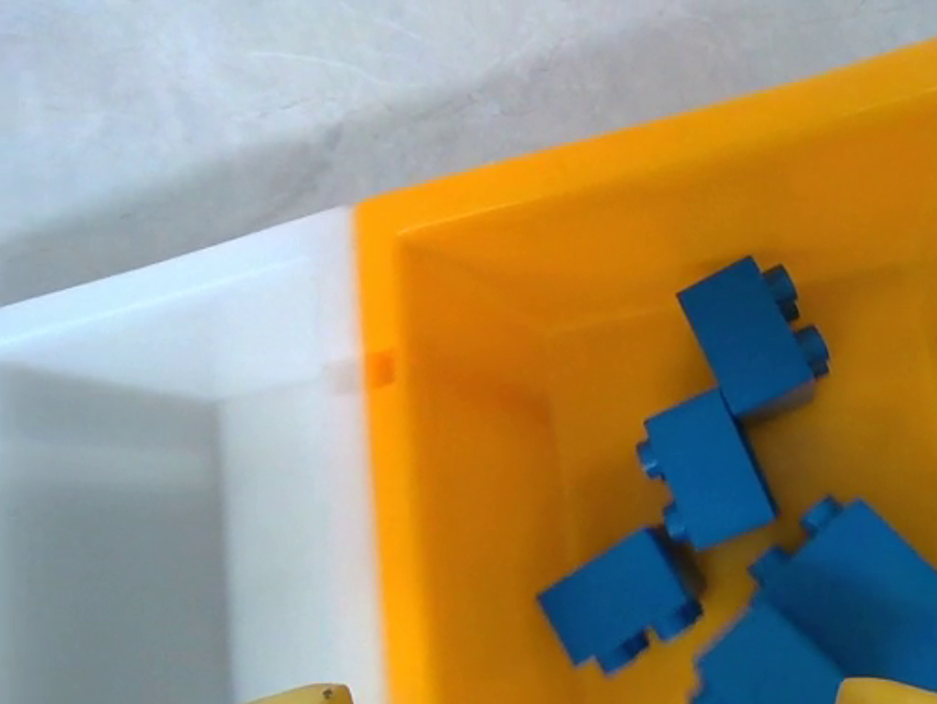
Q: I'd like to know the width of the blue lego at (694, 450). (Unit: cm) Roughly is fine.
A: In reality, the blue lego at (694, 450) is 2 cm wide.
Q: What would a ruler say the blue lego at (694, 450) is, lengthwise? (Unit: cm) Roughly is fine.
A: Physically, the blue lego at (694, 450) is about 3 cm in length.
Q: Which is the closer of the two, the blue lego at (694, 450) or the orange-yellow container at (902, 178)?
A: Out of the blue lego at (694, 450) and the orange-yellow container at (902, 178), closest to the camera is the orange-yellow container.
